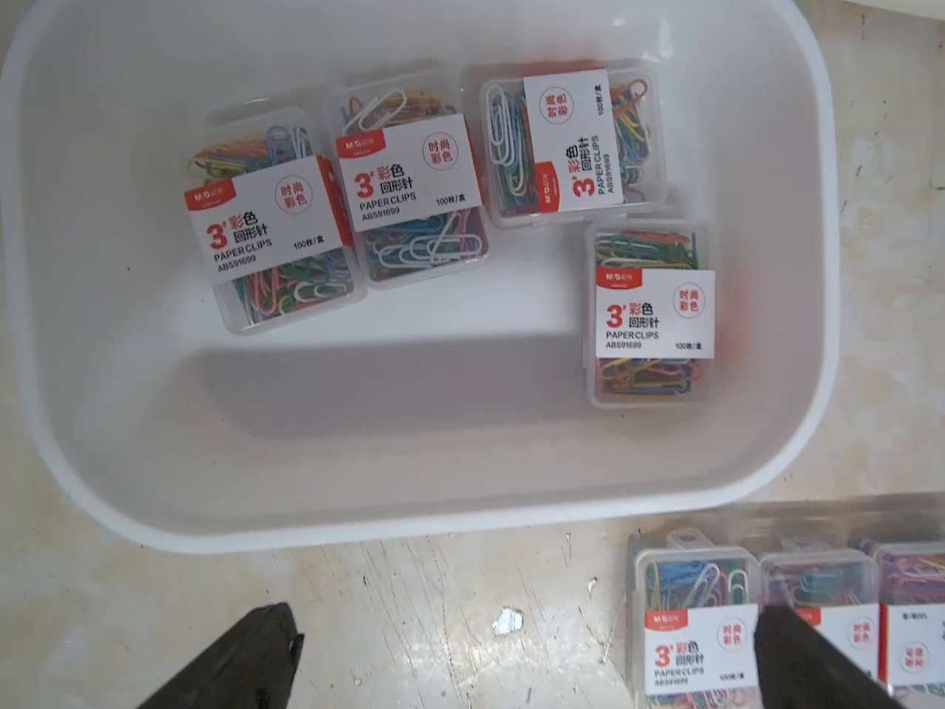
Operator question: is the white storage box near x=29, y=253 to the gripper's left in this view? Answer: yes
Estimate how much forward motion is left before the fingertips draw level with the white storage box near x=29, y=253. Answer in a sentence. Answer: The along-axis distance from the fingertips to the white storage box near x=29, y=253 works out to 7.2 centimetres.
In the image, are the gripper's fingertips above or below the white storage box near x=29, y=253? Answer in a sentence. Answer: The gripper's fingertips appear below the white storage box near x=29, y=253 in the image.
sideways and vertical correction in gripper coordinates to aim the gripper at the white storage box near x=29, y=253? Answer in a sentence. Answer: Aligning the claw with the white storage box near x=29, y=253 in the tool frame takes 13.4 centimetres to the left and 5.0 centimetres up.
